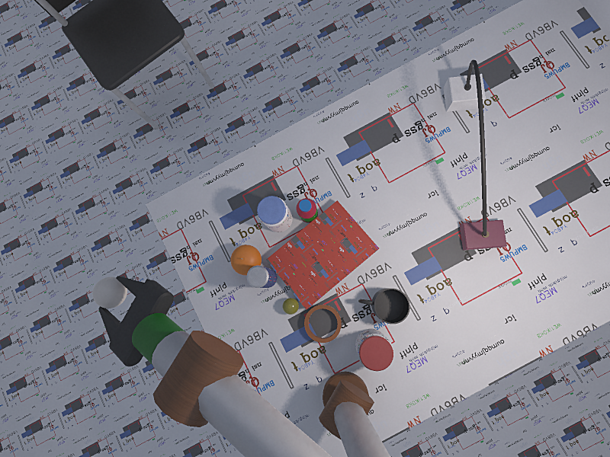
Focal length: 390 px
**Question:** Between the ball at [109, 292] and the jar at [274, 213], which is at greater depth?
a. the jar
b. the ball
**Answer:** a. the jar

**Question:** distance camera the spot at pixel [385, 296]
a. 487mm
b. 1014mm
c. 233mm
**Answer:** b. 1014mm

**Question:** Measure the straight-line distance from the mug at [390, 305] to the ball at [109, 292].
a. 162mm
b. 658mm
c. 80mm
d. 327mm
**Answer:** b. 658mm

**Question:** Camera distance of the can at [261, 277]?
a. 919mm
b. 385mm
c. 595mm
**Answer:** a. 919mm

